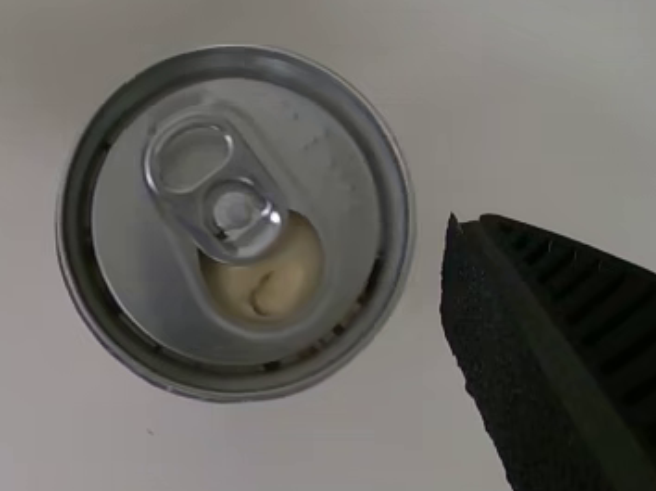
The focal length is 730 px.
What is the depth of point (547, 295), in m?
0.092
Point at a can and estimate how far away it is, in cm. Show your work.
Pixel: (234, 212)
Edge pixels: (109, 97), (360, 347)
Size in pixels = sqrt((360 - 109)**2 + (347 - 97)**2) = 354 px
True size ~ 12.5 cm
Depth = focal length * true size / size in pixels = 730 * 12.5 / 354 = 25.8 cm
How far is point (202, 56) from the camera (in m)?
0.266
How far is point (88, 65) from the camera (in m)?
0.264
